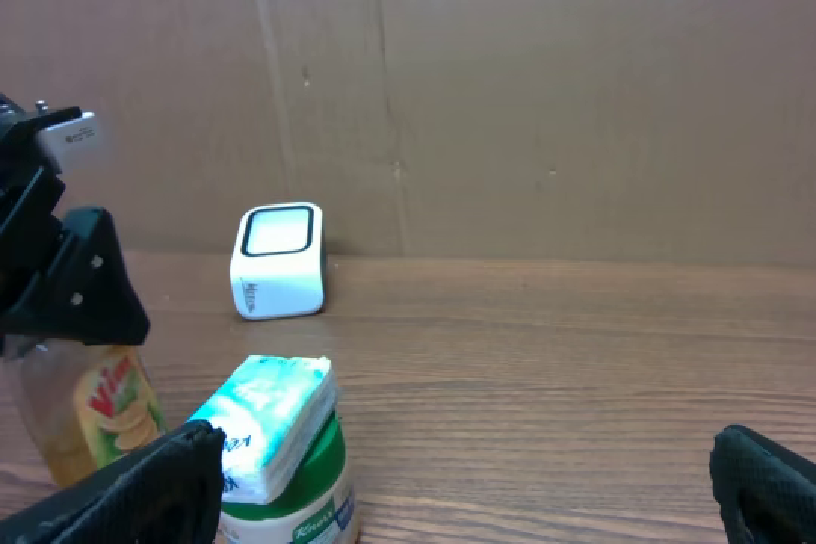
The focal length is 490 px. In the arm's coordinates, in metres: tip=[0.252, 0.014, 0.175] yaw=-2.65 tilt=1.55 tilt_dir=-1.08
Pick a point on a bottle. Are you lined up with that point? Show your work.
Bottle: at (79, 386)
Where the gripper would land if lowered straight down: below the picture
Gap right in the picture ≈ -0.211 m
Gap up in the picture ≈ 0.129 m
Picture right, in the arm's axes = (cos(yaw), sin(yaw)) = (cos(-2.65), sin(-2.65)) = (-0.882, -0.472)
Picture up, in the arm's axes = (-sin(yaw), cos(yaw)) = (0.472, -0.882)
Move = gap right × picture right + gap up × picture up = -0.211 × (-0.882, -0.472) + 0.129 × (0.472, -0.882) = (0.247, -0.014) m
Goal = tip + move = (0.252, 0.014) + (0.247, -0.014) = (0.499, 0.000) m
Length of the move = √(0.247² + (-0.014)²) = 0.247 m
Lined up (within 0.02 m)? 0.247 ≥ 0.02, so no
